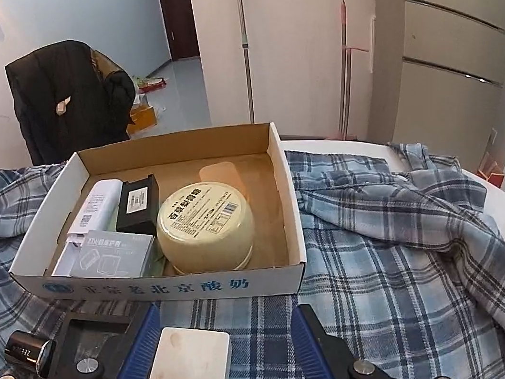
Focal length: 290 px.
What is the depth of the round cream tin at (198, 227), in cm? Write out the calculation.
True size ~ 6.8 cm
Edge pixels: (157, 231), (254, 222)
Apparent size = sqrt((254 - 157)**2 + (231 - 222)**2) = 97 px
Depth = focal length * true size / apparent size = 290 * 6.8 / 97 = 20.3 cm
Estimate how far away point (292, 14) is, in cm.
112.4
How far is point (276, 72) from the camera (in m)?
1.378
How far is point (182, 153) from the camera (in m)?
0.323
